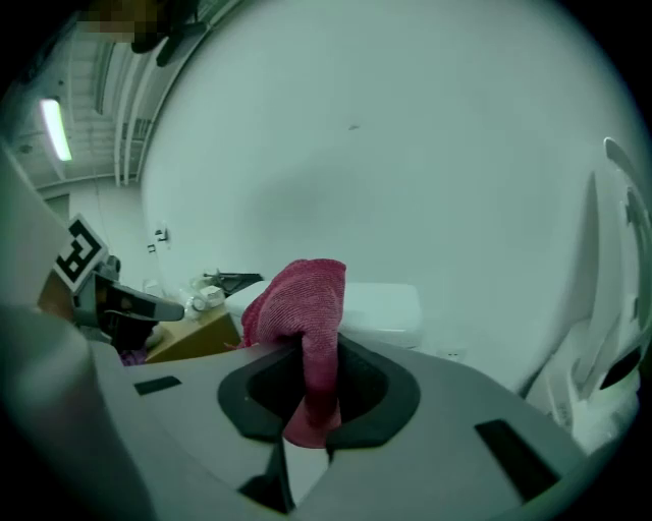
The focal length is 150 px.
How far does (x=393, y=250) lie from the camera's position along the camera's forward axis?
1.044ft

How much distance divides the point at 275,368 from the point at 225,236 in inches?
26.31

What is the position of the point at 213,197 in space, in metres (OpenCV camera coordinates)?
(-0.489, -0.258, 0.561)

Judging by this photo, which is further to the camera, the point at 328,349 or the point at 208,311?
the point at 208,311

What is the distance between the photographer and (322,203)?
1.196 ft

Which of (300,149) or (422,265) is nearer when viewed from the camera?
(422,265)

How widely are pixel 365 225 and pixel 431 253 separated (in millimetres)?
155

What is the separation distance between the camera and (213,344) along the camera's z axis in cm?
32.5

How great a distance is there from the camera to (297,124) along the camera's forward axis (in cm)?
33.5

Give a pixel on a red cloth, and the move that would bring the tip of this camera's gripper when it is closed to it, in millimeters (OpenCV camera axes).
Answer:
(303, 296), offset (-7, -28, -12)

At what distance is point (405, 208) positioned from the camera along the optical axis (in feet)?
0.939

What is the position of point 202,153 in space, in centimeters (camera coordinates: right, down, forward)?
(-60.3, -50.9, 54.6)

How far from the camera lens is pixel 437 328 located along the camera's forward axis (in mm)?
312

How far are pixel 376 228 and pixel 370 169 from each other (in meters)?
0.129

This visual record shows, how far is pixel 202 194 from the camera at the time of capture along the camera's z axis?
1.978 feet

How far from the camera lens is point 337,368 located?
83 millimetres

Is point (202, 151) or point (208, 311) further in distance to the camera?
point (202, 151)

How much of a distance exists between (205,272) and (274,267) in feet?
1.949
